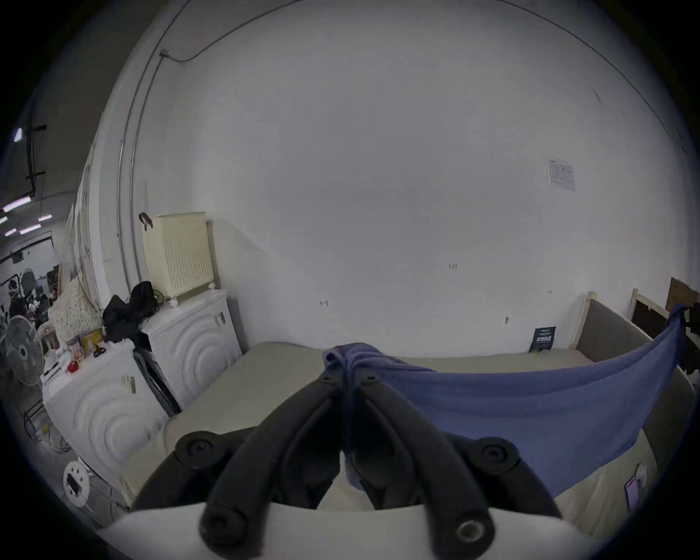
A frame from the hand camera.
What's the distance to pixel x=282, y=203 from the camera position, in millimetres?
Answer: Approximately 988 mm.
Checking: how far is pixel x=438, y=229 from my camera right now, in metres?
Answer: Depth: 0.848 m.
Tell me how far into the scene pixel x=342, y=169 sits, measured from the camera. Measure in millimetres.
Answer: I'd say 875 mm.
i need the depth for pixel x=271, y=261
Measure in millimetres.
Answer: Estimated at 1092 mm.
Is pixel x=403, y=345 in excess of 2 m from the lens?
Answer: Nope
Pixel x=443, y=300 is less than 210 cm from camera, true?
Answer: Yep
